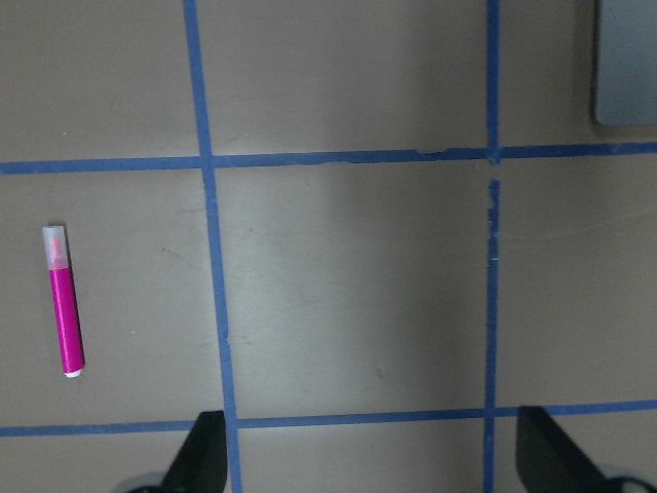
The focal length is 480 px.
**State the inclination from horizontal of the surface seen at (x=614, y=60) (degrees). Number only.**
1

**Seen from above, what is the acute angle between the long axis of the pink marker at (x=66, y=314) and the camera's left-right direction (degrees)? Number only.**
87

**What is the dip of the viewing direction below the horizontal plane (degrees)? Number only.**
79

